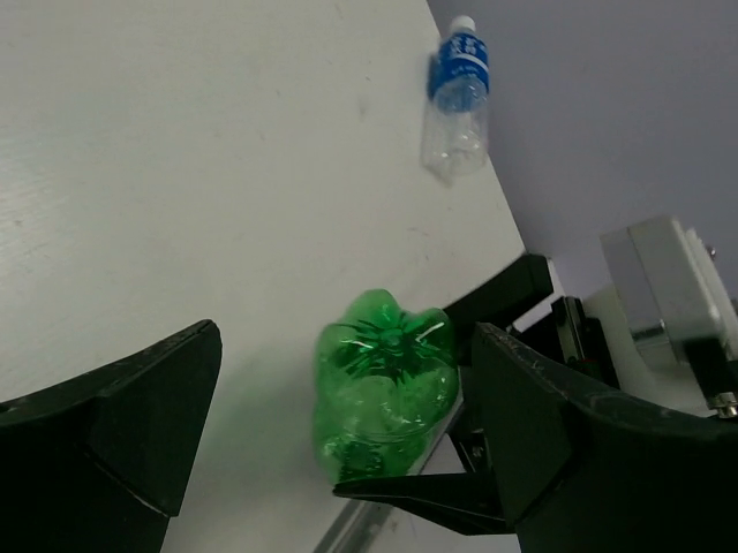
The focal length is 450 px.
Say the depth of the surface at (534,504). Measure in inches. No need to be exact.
4 in
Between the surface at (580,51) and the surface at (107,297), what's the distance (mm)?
603 mm
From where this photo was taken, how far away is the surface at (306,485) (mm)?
339 mm
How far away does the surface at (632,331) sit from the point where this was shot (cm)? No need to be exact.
14 cm
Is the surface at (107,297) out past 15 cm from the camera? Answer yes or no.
Yes
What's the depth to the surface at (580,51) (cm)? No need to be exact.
57 cm
